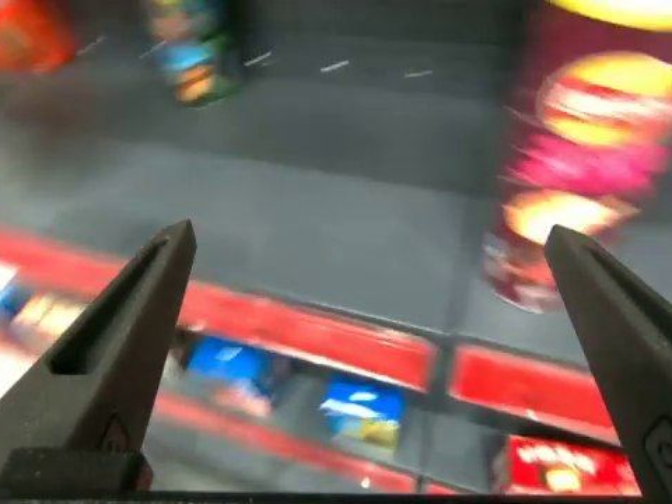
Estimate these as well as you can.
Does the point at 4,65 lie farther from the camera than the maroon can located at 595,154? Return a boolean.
True
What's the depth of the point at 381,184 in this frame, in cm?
Looks like 42.4 centimeters.
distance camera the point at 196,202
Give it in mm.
Somewhere near 426 millimeters.
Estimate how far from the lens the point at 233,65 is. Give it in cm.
It's roughly 53.8 centimeters from the lens.
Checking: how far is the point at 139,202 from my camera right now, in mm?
About 429 millimeters.
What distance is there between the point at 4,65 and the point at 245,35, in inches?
Close to 13.3 inches.
